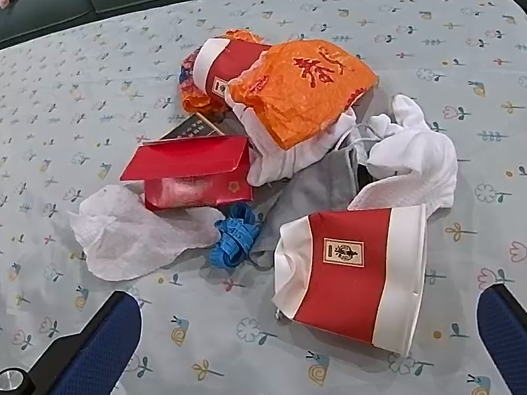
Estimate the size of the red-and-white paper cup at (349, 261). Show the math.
Actual size ≈ 7.4 cm
Endpoints: (346, 339), (352, 209)
Apparent size = √((352 − 346)² + (339 − 209)²) = 130 px
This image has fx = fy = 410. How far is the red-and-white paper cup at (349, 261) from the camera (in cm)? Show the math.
Depth = focal length × actual size ÷ apparent size = 410 × 7.4 ÷ 130 = 23.3 cm
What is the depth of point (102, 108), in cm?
43.9
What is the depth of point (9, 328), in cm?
27.1
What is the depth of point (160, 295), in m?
0.274
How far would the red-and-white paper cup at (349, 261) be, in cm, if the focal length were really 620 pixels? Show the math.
Depth = focal length × actual size ÷ apparent size = 620 × 7.4 ÷ 130 = 35.3 cm
